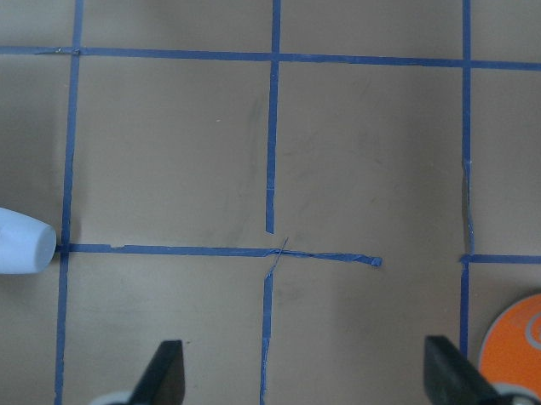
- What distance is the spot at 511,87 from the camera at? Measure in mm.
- Around 485 mm.
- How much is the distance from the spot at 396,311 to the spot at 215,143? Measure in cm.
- Around 29.7 cm.
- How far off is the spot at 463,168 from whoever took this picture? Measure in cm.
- Around 48.0 cm.
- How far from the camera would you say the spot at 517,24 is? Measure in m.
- Around 0.489 m.
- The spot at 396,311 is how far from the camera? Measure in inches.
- Around 18.6 in.
